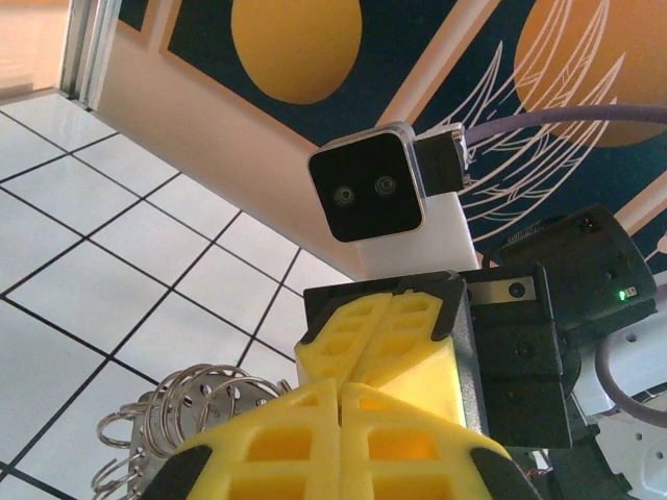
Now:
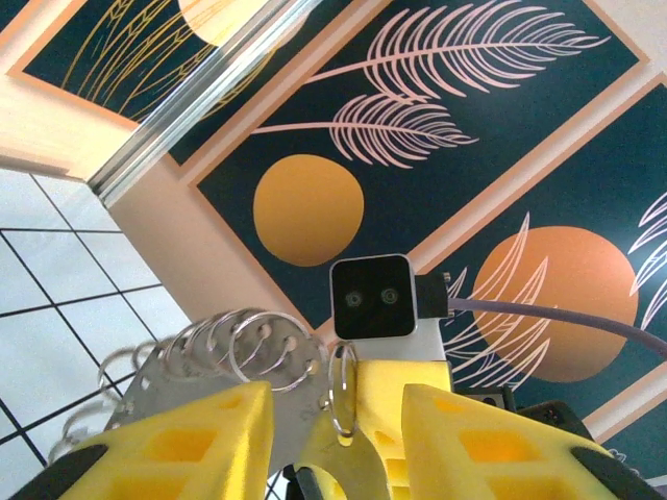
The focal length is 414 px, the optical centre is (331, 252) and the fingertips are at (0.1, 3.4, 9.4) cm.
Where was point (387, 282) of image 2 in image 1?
[379, 169]
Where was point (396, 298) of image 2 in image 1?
[394, 186]
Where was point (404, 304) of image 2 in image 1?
[405, 192]
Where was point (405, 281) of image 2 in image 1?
[402, 164]
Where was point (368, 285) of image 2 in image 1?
[358, 176]
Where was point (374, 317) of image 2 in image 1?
[372, 212]
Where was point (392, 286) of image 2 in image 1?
[386, 173]
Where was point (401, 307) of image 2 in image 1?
[402, 196]
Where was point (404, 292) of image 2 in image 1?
[403, 177]
